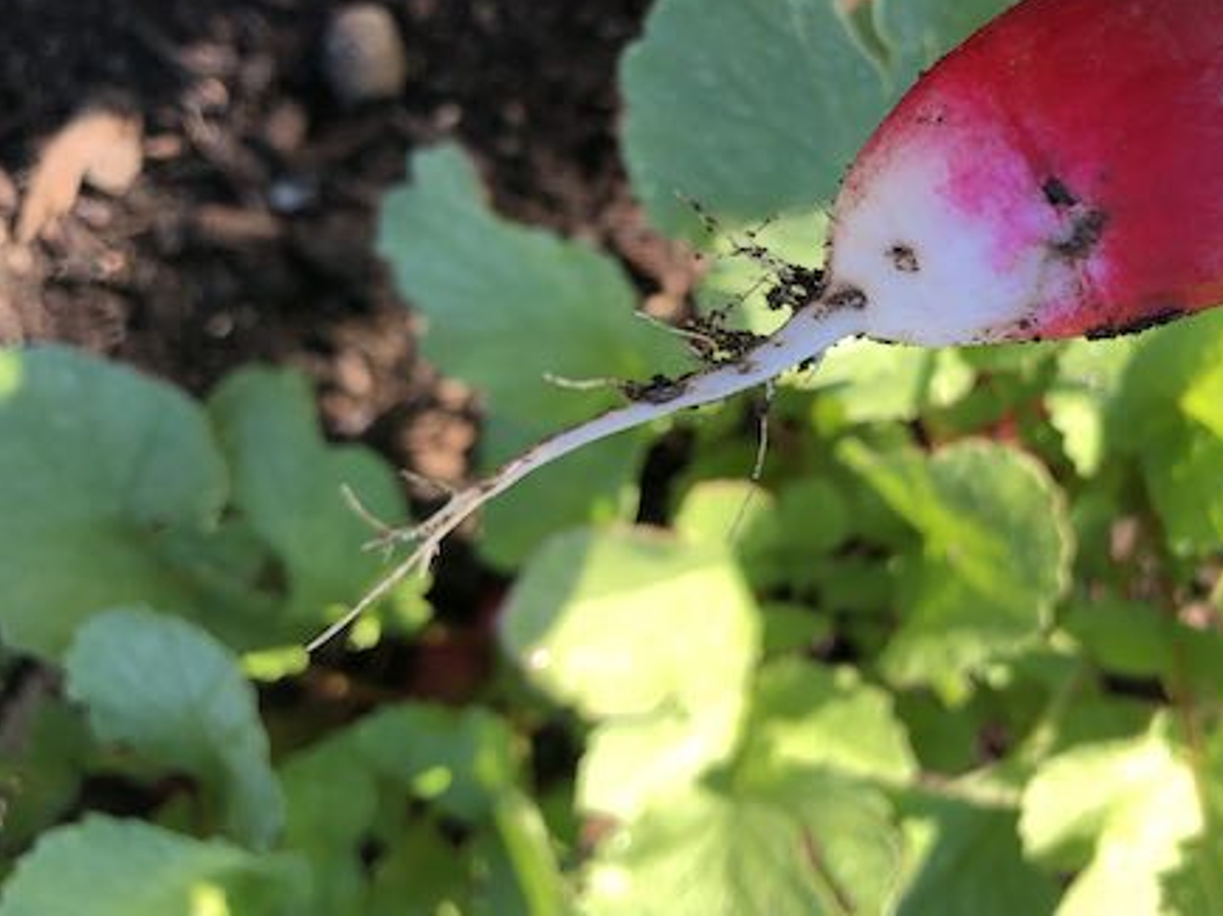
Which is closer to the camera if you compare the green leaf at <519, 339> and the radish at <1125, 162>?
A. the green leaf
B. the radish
B.
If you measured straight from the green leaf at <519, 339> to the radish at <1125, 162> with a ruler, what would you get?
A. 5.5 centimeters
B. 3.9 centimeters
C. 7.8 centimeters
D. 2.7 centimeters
C.
